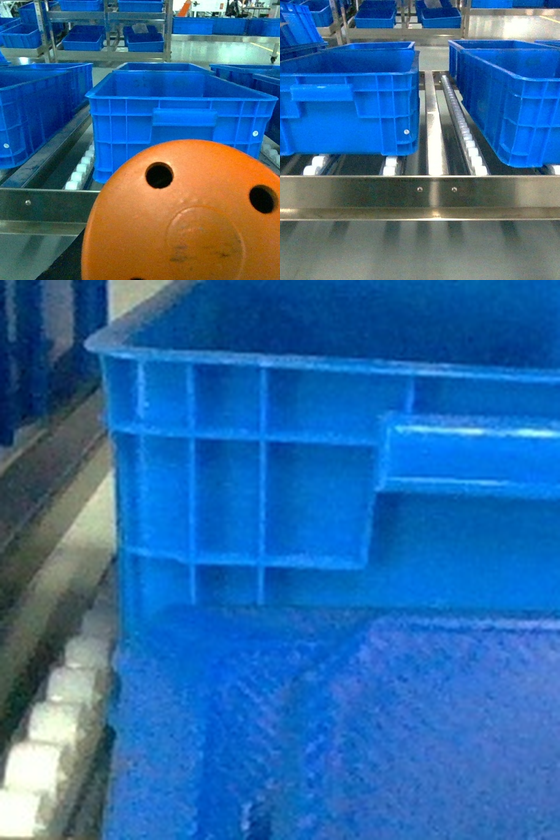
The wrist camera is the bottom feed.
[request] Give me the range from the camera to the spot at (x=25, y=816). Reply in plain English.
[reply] The spot at (x=25, y=816) has a depth from the camera of 41.3 cm.
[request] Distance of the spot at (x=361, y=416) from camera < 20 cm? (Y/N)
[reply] N.
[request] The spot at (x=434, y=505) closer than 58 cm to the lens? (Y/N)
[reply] Y.
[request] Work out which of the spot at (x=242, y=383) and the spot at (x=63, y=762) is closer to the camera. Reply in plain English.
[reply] Checking the spot at (x=242, y=383) against the spot at (x=63, y=762), the one with less depth is the spot at (x=242, y=383).
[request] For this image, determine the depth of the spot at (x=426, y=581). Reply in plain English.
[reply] In this image, the depth of the spot at (x=426, y=581) is roughly 41.7 cm.
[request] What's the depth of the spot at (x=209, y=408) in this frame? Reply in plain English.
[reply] The spot at (x=209, y=408) sits 39.4 cm from the camera.
